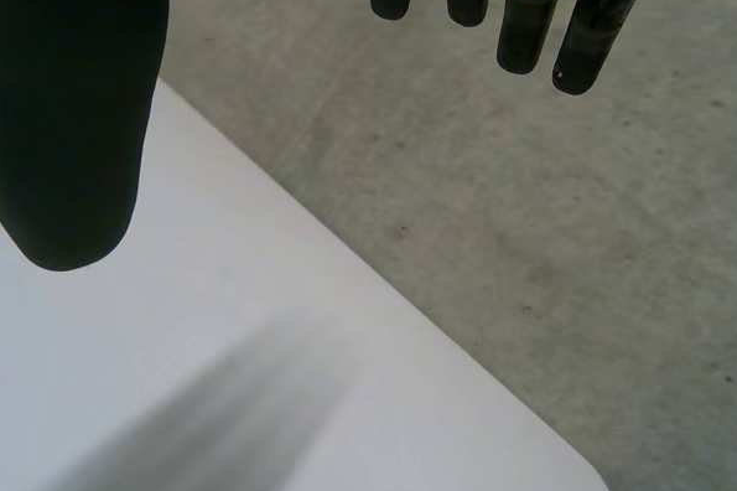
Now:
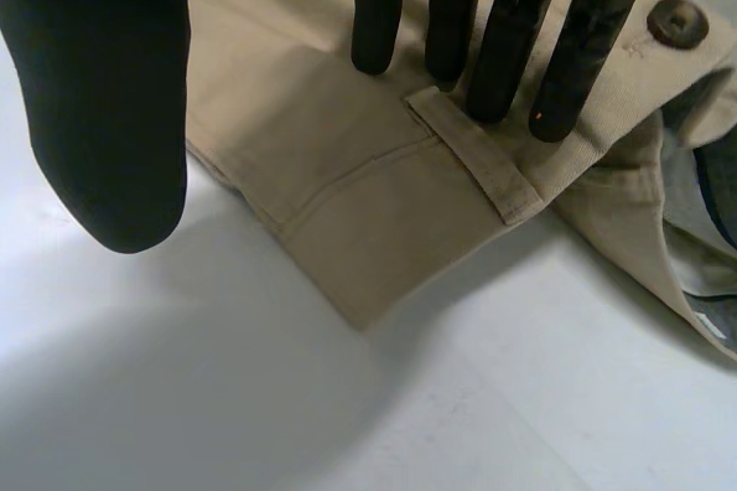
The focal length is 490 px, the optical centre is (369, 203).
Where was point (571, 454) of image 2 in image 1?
out of view
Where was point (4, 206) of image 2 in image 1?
out of view
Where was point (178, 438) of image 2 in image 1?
out of view
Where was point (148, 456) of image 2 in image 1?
out of view
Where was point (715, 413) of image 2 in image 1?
out of view
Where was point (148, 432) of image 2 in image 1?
out of view
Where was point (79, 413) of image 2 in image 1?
out of view
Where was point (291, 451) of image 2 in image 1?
out of view
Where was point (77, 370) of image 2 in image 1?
out of view
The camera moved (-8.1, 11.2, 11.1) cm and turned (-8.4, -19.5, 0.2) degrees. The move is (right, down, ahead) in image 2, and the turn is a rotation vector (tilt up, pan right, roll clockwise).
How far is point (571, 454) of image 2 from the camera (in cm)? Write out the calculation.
Match in image 1: out of view, so can't triangulate
Depth ≈ 26.7 cm
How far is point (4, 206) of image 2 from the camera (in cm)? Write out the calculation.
Match in image 1: out of view, so can't triangulate
Depth ≈ 24.0 cm
